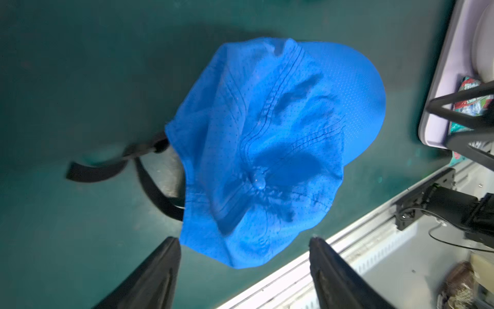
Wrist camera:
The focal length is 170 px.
Prompt: Lateral shift needed to align the end effector with the black adjusting strap @ (93, 172) (centimetres)? Count left as positive.
Response: +13.4

Prompt: Lateral shift needed to align the end effector with the small button @ (258, 182) (centimetres)? Use signs: + is left.
Response: -1.1

Prompt: Along the gripper's pointing direction, how far is the fingertip plane from the small button @ (258, 182) (centimetres)?
Response: 4.9

Prompt: How much more forward travel do the fingers need to be level with the black adjusting strap @ (93, 172) (centimetres)?
Response: 6.6

